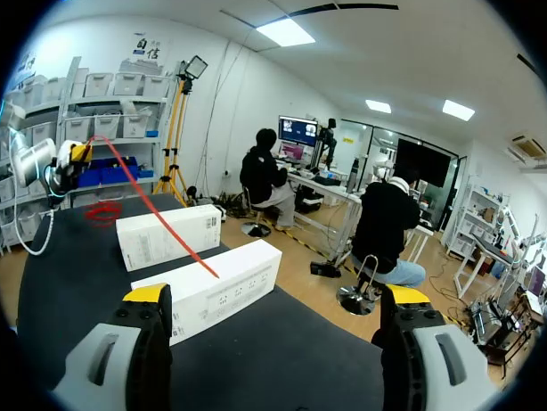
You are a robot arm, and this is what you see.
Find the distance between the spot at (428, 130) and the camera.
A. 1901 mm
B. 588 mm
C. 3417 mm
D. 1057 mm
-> C.
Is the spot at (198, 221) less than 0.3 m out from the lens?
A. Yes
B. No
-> B.
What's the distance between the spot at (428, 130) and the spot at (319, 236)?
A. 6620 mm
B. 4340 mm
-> B.
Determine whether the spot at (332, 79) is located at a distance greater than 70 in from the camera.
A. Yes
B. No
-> A.
